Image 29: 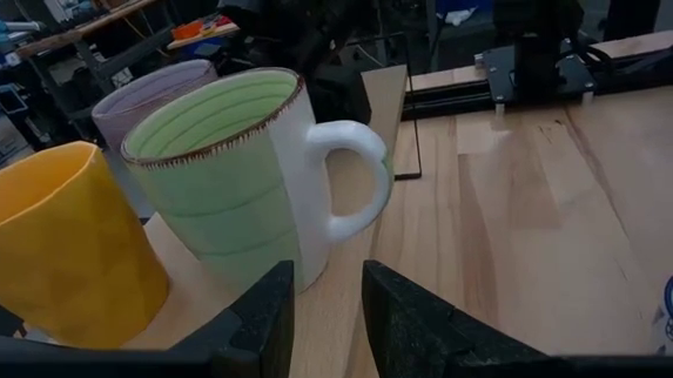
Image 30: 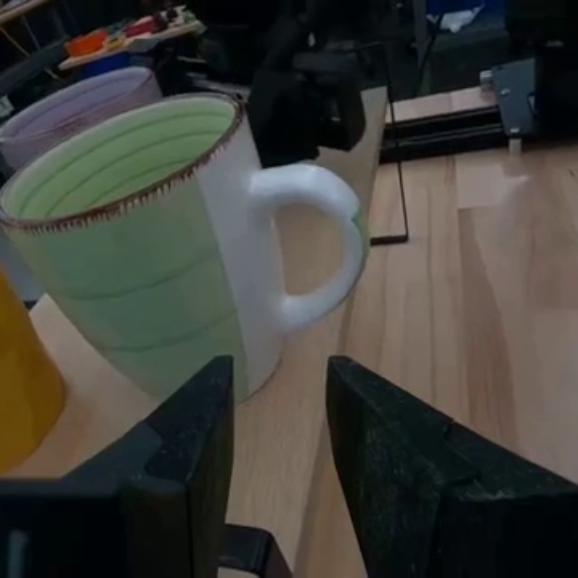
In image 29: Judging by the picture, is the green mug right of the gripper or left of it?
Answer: Left
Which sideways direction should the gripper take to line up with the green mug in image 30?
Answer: Left
